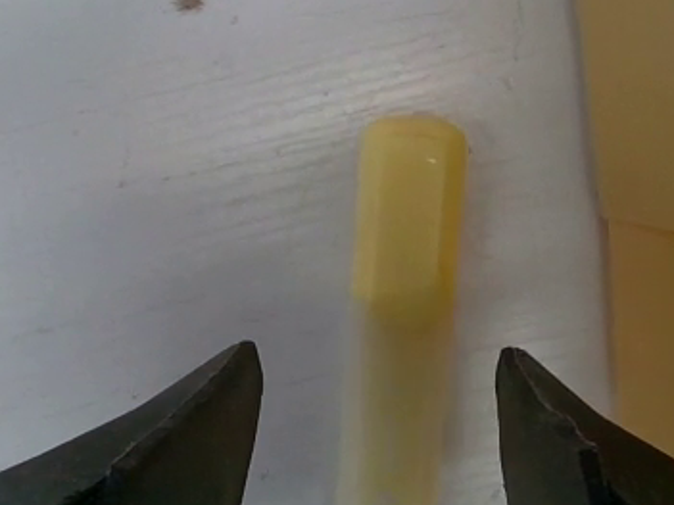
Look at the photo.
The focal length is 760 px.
[request] How much farther forward along the gripper's pointing direction is the yellow highlighter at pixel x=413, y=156 than the fingertips (centimeters)?
[reply] 4.2 cm forward.
[request] How far laterally do the gripper fingers have to travel to be aligned with the yellow highlighter (centimeters)?
[reply] About 0.7 cm to the right.
